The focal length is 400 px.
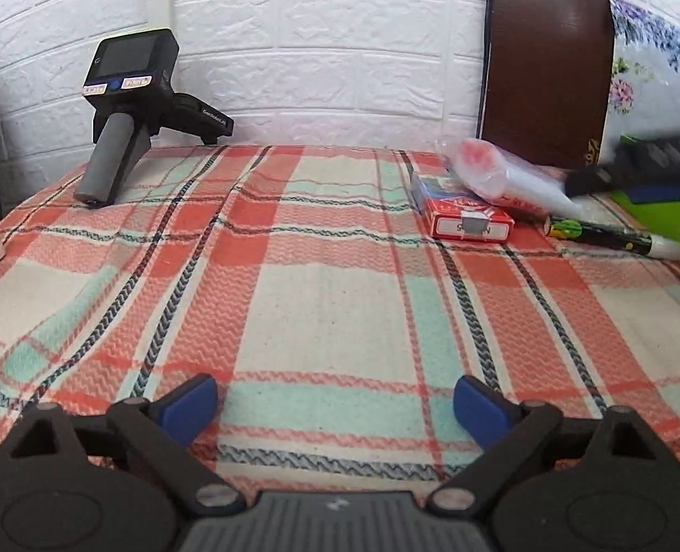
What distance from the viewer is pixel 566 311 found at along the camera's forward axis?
0.20 m

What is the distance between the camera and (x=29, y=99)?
40.1cm

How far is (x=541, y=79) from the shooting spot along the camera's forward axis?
15.49 inches

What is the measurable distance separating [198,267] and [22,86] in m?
0.48

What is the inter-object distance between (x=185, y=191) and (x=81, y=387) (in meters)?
0.20

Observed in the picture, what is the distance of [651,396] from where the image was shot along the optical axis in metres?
0.14

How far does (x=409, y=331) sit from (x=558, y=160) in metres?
0.39

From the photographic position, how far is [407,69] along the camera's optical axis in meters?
0.41

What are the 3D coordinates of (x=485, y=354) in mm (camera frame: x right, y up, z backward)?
(65, -35, -171)

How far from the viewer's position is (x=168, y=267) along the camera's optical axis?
219 millimetres

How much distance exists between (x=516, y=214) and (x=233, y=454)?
243 mm

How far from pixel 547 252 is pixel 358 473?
20.4 centimetres

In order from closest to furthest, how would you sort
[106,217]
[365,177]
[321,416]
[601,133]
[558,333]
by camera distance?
1. [321,416]
2. [558,333]
3. [106,217]
4. [365,177]
5. [601,133]

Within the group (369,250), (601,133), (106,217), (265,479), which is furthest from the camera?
(601,133)

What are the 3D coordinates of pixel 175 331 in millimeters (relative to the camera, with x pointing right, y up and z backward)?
(-76, -25, -174)

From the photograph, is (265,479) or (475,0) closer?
(265,479)

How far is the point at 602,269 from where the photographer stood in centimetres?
23.4

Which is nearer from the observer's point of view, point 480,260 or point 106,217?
point 480,260

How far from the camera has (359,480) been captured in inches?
4.69

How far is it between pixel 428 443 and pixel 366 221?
167mm

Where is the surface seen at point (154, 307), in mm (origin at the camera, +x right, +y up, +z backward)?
(-94, -15, -189)

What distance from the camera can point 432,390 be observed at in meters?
0.15

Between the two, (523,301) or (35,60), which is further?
(35,60)
